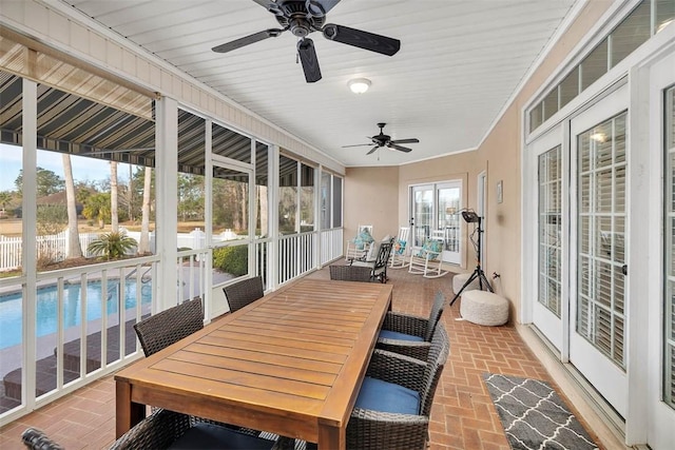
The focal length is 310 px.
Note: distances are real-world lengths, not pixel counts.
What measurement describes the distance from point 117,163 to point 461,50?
10.6 ft

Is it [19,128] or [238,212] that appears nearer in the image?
[19,128]

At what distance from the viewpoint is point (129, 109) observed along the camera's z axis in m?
2.75

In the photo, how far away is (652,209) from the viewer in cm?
158

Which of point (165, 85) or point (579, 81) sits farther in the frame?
point (165, 85)

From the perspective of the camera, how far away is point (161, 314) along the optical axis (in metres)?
1.65

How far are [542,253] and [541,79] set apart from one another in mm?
1686

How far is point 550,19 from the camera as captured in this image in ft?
7.61

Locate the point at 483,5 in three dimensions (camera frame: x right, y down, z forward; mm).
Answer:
(1038, -1558, 2184)

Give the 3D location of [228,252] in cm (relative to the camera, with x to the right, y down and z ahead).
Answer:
(-147, 37, 415)

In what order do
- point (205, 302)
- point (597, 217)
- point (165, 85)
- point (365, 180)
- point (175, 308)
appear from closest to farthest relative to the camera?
point (175, 308), point (597, 217), point (165, 85), point (205, 302), point (365, 180)

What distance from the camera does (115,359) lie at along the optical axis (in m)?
2.77

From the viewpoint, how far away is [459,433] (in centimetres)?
192

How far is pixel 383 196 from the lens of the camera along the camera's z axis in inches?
353

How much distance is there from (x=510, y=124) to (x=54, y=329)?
5.00 meters

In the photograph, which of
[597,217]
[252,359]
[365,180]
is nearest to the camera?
[252,359]

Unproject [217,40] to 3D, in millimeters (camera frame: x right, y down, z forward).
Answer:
(-1032, -1591, 2650)

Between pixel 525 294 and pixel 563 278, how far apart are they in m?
0.90

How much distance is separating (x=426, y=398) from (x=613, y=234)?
5.43 ft

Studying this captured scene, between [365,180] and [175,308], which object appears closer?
[175,308]

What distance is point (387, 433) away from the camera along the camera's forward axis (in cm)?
114

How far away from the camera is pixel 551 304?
2.94 metres

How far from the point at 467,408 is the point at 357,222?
716cm
